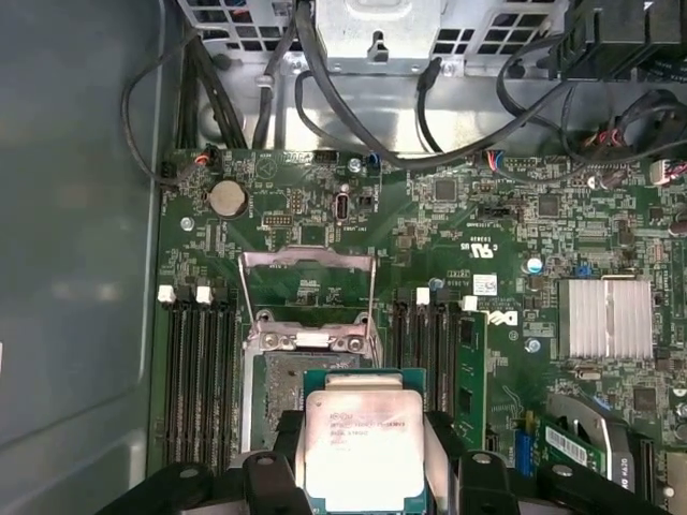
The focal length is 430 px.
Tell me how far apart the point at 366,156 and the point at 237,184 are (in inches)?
2.93

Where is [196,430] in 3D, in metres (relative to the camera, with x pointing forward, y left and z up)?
(0.233, 0.079, -0.093)

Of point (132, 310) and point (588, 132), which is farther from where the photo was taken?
point (588, 132)

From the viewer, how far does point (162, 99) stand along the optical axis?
245 mm

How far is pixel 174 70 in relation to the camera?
0.834 ft

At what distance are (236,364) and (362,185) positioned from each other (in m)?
0.122

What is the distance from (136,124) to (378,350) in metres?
0.175

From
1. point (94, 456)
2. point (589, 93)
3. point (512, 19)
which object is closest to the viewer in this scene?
point (94, 456)

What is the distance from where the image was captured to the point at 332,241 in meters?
0.240

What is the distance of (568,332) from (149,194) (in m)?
0.239

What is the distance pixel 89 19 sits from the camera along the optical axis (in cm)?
17.7

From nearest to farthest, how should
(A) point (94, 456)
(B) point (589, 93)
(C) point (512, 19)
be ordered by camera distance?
1. (A) point (94, 456)
2. (C) point (512, 19)
3. (B) point (589, 93)

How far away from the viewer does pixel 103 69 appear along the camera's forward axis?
0.617 ft

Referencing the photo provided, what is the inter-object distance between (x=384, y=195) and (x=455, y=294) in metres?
0.068

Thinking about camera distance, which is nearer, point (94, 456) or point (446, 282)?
point (94, 456)

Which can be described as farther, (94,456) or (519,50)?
(519,50)

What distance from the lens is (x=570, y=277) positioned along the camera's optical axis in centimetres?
23.5

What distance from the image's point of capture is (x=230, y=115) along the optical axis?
0.256 m

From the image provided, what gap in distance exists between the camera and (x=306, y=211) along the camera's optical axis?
24.2 cm

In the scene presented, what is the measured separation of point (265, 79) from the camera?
258mm

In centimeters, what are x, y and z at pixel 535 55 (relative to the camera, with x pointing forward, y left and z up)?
(25.0, -11.5, 12.3)

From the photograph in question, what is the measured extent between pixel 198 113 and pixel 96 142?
8.9 centimetres

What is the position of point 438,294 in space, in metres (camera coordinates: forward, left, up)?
(0.219, -0.050, -0.017)
